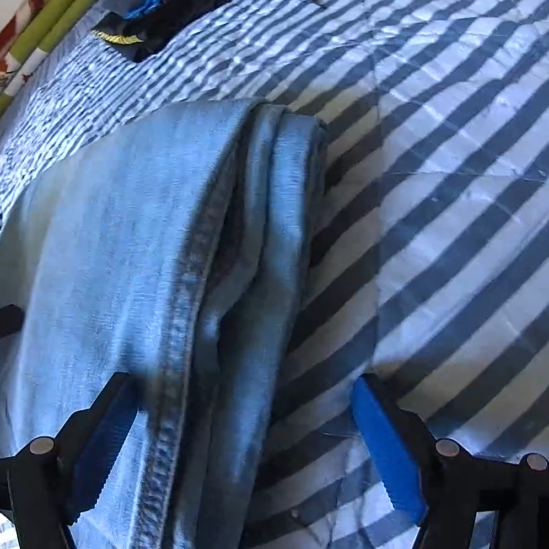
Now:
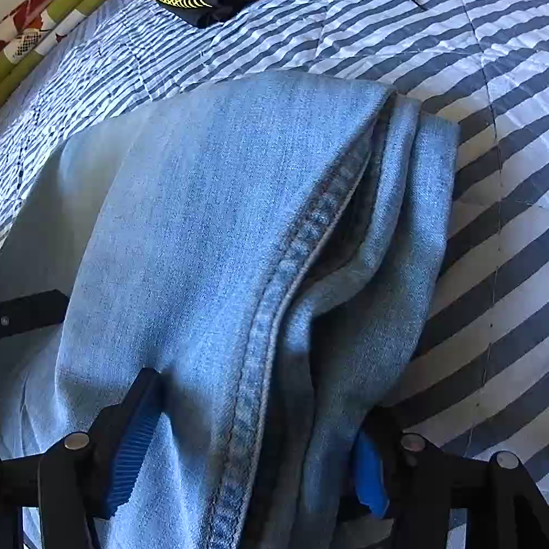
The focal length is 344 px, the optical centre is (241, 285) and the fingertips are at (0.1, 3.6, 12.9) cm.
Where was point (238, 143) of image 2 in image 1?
[137, 171]
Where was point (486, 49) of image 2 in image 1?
[377, 33]
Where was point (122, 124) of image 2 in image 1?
[63, 171]
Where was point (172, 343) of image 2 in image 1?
[108, 343]
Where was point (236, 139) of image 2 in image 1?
[135, 168]
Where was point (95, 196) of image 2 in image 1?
[43, 230]
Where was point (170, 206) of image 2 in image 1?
[91, 230]
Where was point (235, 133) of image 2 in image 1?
[135, 163]
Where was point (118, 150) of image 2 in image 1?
[58, 190]
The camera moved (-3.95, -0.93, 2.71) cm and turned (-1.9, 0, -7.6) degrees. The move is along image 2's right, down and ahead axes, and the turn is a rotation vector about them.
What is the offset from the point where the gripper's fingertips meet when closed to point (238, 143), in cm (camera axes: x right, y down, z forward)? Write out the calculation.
In image 1: (137, 171)
Lens distortion: too large to triangulate
Estimated depth ~ 11.4 cm
Right of the camera ~ -0.1 cm
Down from the camera ~ -5.0 cm
From the fingertips = (right, down, depth) - fingertips = (-0.1, -5.0, 11.4) - (0.1, 3.6, 12.9) = (-0.2, -8.6, -1.5) cm
Would the fingertips close on that exact spot? no
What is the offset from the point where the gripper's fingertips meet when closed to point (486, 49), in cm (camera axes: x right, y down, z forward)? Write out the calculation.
In image 1: (377, 33)
Lens distortion: too large to triangulate
Estimated depth ~ 12.8 cm
Right of the camera ~ 14.8 cm
Down from the camera ~ -14.2 cm
From the fingertips = (right, down, depth) - fingertips = (14.8, -14.2, 12.8) - (0.1, 3.6, 12.9) = (14.7, -17.8, -0.1) cm
Would the fingertips close on that exact spot? no
